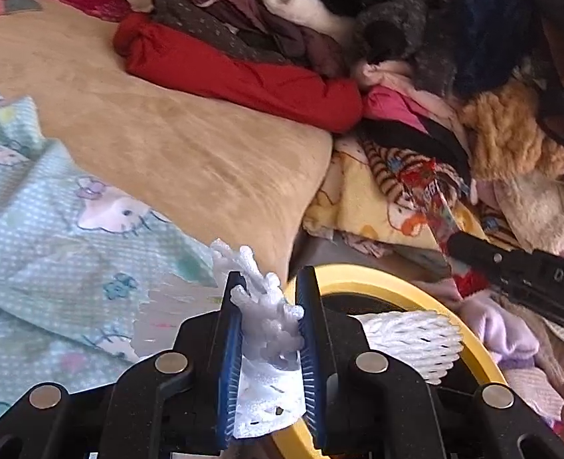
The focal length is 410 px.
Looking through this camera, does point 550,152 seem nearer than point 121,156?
No

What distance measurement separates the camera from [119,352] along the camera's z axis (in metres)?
0.243

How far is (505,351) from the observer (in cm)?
60.9

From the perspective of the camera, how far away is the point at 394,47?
774 mm

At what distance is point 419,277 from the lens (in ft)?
3.029

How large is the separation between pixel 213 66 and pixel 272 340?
70.5 centimetres

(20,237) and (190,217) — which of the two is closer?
(20,237)

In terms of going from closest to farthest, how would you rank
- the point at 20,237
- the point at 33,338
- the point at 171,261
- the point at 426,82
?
the point at 33,338
the point at 20,237
the point at 171,261
the point at 426,82

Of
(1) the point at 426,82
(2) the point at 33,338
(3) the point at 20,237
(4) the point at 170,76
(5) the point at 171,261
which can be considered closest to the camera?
(2) the point at 33,338

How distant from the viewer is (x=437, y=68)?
2.428 ft

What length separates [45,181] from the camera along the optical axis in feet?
1.024

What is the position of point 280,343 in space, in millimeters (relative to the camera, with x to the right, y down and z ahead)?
(0, 31, 110)

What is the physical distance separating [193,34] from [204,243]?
0.517 metres

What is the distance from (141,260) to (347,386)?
0.905 ft

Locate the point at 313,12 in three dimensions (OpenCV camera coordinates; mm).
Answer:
(76, -484, 828)

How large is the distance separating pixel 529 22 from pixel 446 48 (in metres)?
0.213

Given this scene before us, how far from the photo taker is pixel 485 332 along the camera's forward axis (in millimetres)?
623

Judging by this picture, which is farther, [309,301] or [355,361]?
[309,301]

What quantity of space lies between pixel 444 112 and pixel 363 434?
0.862m

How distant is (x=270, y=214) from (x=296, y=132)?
0.306m

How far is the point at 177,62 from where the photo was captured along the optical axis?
690 mm

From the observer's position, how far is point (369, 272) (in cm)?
41.5

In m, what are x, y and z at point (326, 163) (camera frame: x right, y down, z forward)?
(0.094, -0.139, 0.852)
